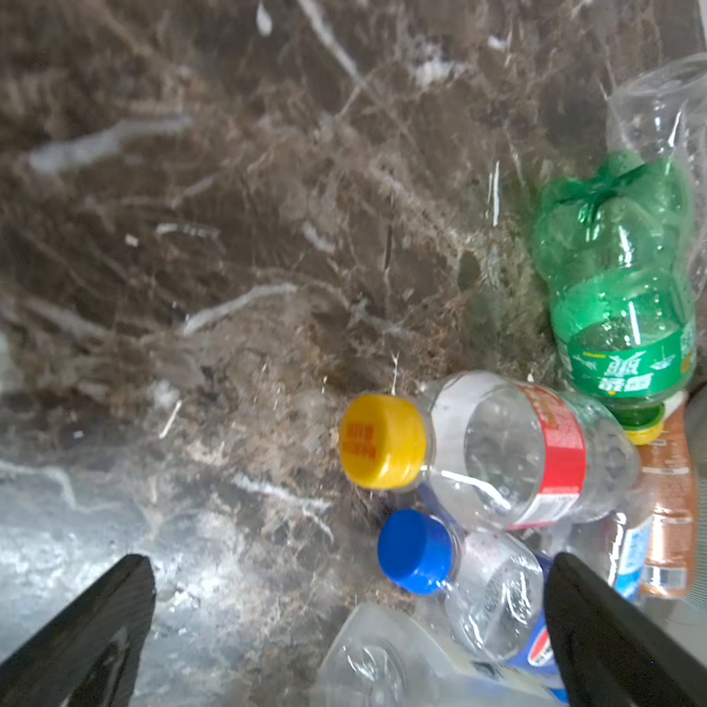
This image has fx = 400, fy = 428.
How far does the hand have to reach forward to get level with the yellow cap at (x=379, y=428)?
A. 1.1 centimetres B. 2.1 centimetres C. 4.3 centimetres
C

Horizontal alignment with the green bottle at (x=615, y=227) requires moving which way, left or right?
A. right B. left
A

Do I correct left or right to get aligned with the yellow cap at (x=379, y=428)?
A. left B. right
B

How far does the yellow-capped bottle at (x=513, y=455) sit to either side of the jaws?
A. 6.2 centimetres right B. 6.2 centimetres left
A

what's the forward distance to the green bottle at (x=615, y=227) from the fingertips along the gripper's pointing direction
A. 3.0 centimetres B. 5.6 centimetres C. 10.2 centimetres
C

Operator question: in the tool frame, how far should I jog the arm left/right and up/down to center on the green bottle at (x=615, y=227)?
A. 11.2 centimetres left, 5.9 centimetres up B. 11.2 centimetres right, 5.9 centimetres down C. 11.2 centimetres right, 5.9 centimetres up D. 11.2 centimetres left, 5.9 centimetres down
C

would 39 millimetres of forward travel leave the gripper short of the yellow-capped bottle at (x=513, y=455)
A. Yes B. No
A

